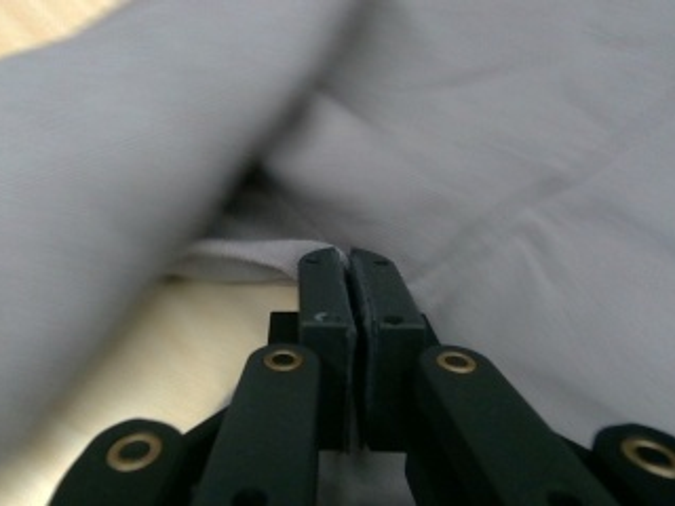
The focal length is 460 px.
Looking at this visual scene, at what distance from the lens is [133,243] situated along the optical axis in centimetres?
10.0

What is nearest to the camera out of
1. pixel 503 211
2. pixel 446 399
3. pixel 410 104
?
pixel 446 399

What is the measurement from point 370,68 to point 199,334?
10.2 centimetres

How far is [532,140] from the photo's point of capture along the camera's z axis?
0.140m

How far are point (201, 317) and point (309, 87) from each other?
0.248 feet

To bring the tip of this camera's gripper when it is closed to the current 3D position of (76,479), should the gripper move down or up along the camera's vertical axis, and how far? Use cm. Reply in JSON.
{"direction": "down", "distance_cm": 1.9}

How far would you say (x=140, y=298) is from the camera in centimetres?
10.4

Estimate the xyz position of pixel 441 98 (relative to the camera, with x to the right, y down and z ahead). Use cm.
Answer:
(3.3, -4.9, 14.8)

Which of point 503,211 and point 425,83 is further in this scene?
point 425,83

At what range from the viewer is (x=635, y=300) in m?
0.112

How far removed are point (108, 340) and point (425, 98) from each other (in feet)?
0.377

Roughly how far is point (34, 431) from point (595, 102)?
0.590 feet

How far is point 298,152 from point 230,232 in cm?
2.9

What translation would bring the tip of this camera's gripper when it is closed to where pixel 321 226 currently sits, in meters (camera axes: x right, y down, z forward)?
(-0.003, -0.013, 0.008)

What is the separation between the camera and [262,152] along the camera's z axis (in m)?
0.126

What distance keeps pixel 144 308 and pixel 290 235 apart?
0.040 metres

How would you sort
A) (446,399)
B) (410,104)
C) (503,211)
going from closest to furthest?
(446,399), (503,211), (410,104)

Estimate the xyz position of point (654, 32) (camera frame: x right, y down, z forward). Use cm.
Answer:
(11.5, -8.1, 17.7)

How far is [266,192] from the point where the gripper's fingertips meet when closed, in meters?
0.032

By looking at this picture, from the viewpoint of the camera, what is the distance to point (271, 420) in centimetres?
5.8

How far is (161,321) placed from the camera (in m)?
0.102

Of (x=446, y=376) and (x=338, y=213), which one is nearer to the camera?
(x=446, y=376)

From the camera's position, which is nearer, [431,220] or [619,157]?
[431,220]

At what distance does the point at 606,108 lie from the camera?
15.3 cm

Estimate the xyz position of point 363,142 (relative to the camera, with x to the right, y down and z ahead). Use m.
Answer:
(0.007, -0.031, 0.130)

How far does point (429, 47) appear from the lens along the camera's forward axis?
6.25 inches

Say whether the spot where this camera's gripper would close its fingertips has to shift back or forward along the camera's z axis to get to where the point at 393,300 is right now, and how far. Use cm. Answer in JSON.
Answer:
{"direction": "back", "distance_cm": 2.9}
